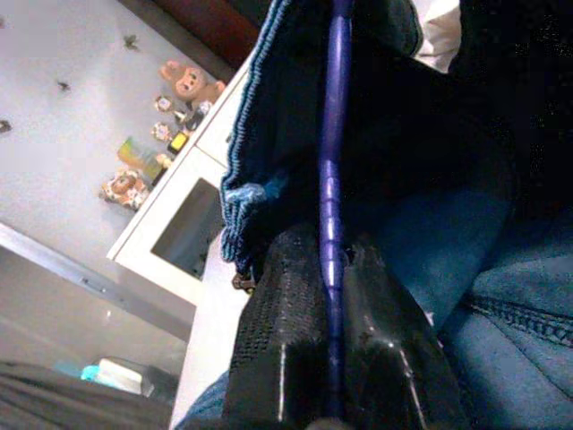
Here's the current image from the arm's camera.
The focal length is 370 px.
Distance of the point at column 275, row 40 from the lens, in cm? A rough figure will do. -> Estimated at 7cm.
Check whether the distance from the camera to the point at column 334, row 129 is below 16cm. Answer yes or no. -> yes
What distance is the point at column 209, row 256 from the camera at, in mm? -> Looks like 807mm.
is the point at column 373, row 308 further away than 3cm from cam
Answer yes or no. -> yes
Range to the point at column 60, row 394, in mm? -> 1022mm.
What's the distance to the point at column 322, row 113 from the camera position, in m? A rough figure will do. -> The camera is 0.09m from the point at column 322, row 113.
